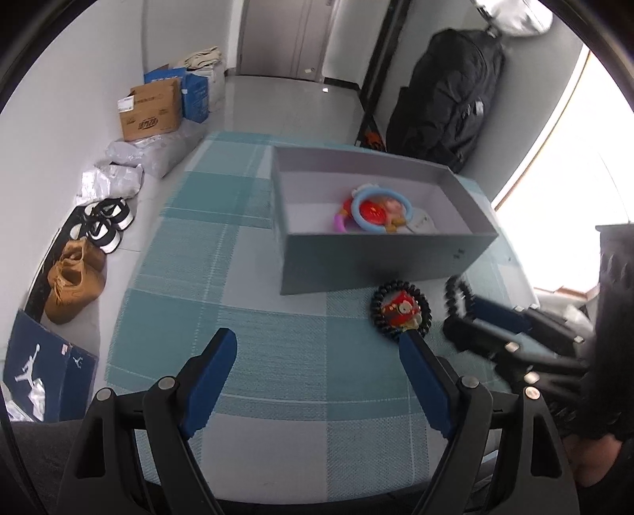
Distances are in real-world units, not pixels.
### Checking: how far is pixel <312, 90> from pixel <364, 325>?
2151 mm.

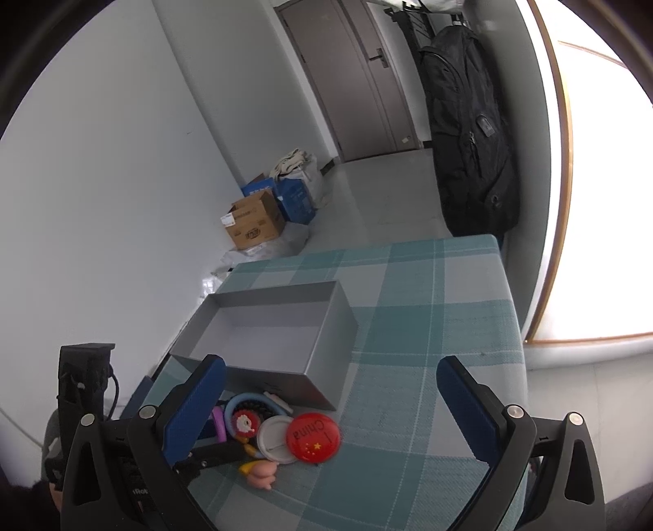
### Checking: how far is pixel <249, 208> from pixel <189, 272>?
424 mm.

